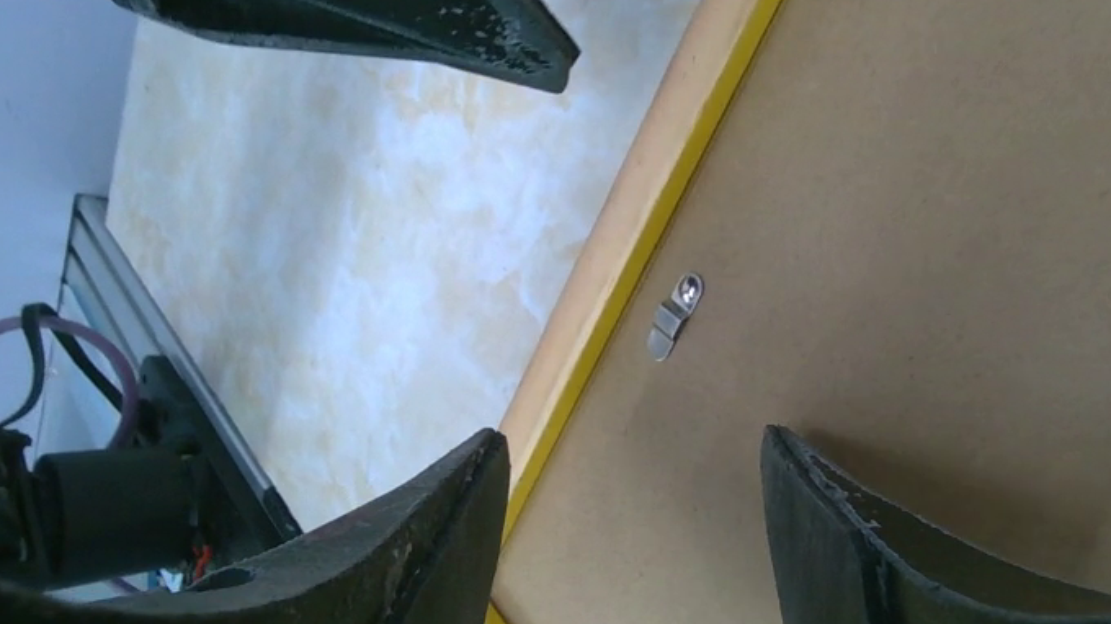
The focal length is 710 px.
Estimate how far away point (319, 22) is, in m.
0.141
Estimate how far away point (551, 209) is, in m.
0.212
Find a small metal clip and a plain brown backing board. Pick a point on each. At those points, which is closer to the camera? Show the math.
Small metal clip: pixel (675, 309), depth ≈ 17.0 cm
Plain brown backing board: pixel (1007, 227), depth ≈ 12.8 cm
Comparison: 12.8 < 17.0
Closer to the camera: plain brown backing board
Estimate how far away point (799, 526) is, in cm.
11.6
